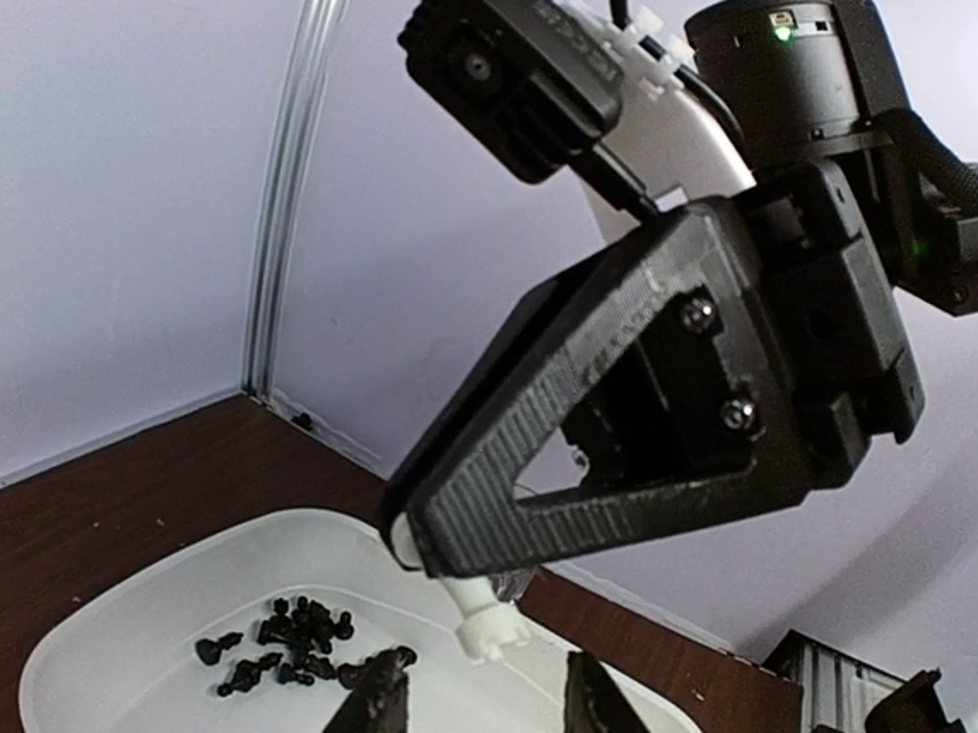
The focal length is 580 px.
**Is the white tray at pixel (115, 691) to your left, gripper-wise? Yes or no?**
yes

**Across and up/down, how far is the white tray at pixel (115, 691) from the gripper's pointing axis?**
Go 0.231m to the left and 0.203m down.

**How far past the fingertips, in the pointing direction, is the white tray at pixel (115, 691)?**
The white tray at pixel (115, 691) is 0.104m ahead.

